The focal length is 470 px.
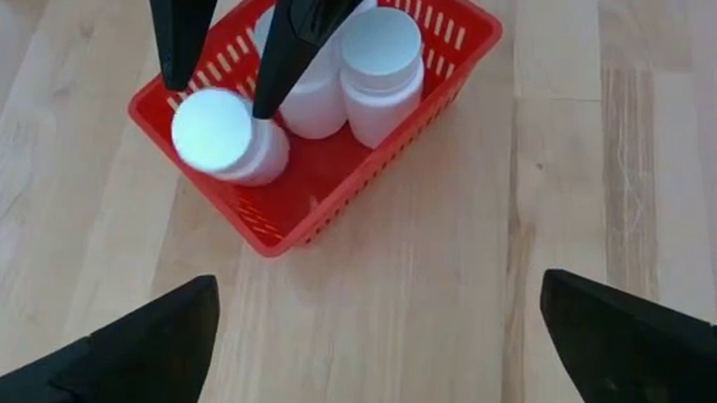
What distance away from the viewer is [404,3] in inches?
9.76

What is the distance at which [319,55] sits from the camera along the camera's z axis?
208mm

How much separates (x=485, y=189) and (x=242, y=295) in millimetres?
142

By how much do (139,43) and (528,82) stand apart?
251mm

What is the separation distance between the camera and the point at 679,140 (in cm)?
25.0

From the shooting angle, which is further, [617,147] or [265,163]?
[617,147]

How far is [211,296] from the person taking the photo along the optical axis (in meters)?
0.099

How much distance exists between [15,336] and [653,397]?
11.79 inches

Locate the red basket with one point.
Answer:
(304, 236)

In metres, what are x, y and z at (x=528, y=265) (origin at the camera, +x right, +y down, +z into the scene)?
(0.085, 0.032, 0.236)

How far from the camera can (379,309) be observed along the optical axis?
0.772 ft

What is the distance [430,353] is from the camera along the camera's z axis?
8.92 inches

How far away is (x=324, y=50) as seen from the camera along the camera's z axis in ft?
0.687

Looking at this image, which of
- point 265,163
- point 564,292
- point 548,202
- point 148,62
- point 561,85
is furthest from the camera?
point 148,62

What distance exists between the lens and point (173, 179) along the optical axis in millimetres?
271

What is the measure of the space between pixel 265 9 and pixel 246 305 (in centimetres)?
15.8

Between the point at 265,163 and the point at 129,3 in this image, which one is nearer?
the point at 265,163

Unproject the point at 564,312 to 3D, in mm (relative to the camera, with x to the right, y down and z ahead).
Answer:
(43, 23, 100)
